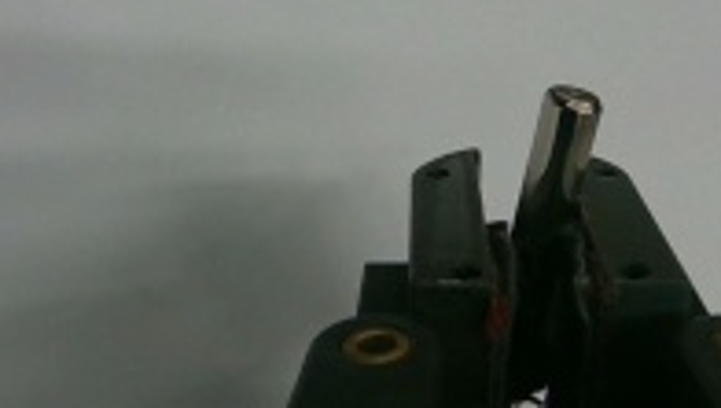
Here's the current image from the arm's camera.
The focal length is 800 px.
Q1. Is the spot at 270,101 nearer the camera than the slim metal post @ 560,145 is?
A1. No

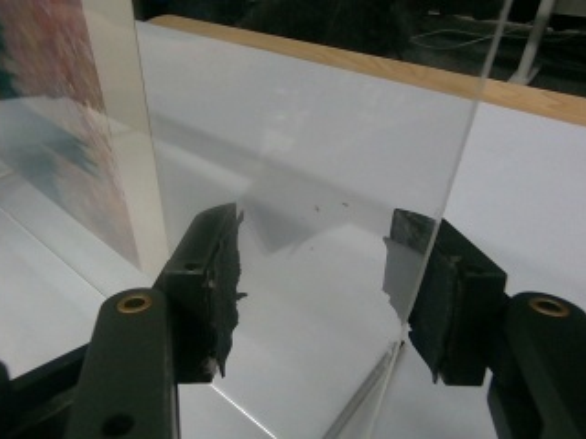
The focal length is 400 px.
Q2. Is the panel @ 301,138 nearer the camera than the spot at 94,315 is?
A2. Yes

